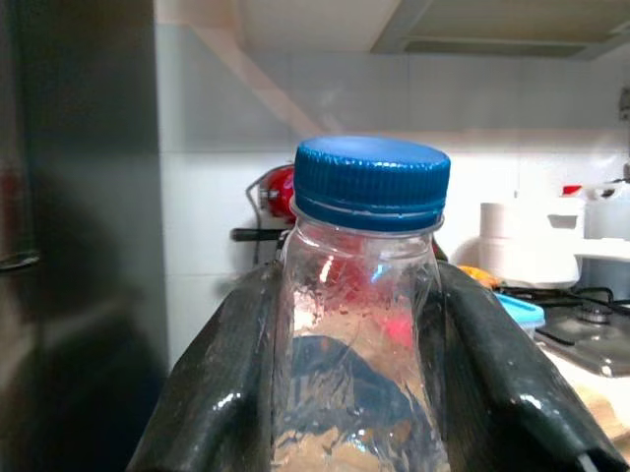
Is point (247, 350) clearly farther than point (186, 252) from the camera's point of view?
No

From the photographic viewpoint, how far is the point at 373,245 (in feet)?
0.252

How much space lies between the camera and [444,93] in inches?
36.89

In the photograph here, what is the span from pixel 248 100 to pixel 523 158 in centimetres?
67.0

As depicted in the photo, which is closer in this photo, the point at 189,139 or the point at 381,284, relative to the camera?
the point at 381,284

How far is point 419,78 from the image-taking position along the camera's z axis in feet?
3.042

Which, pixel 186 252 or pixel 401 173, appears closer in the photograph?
pixel 401 173

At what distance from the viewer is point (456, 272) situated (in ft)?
0.298

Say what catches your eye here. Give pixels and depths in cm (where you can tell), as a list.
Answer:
- blue cap [370, 180]: 6.9 cm
- clear bottle [360, 324]

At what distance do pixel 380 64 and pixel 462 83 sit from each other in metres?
0.202

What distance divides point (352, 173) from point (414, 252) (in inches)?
0.87

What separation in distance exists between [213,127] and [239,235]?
265mm

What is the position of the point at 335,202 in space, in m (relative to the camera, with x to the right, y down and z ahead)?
(0.003, -0.006, 0.073)

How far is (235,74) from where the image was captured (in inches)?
34.43

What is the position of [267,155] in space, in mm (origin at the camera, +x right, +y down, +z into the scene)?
(-114, -177, 891)

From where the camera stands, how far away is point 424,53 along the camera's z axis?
0.921 meters

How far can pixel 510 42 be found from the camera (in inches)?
34.90

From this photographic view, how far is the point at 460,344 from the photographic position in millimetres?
70
